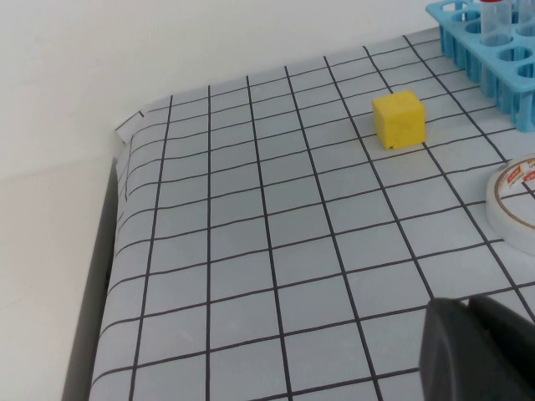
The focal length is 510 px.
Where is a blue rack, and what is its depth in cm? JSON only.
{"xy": [502, 68], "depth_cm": 42.5}
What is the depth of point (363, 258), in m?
0.371
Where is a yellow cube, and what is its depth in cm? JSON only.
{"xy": [398, 112], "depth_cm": 44.6}
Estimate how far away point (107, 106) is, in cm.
66.3
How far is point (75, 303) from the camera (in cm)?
47.5
